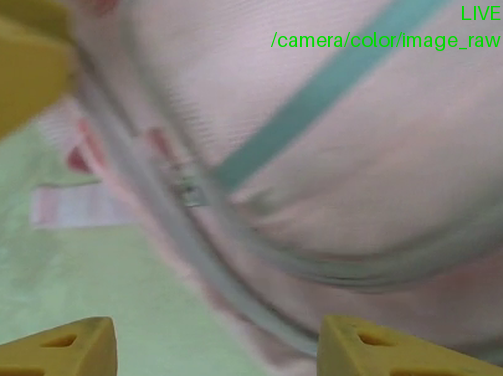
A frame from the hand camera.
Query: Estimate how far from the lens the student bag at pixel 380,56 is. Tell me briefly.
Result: Roughly 13.7 cm.
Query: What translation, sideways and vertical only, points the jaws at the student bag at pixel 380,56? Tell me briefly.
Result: 4.5 cm right and 3.8 cm up.
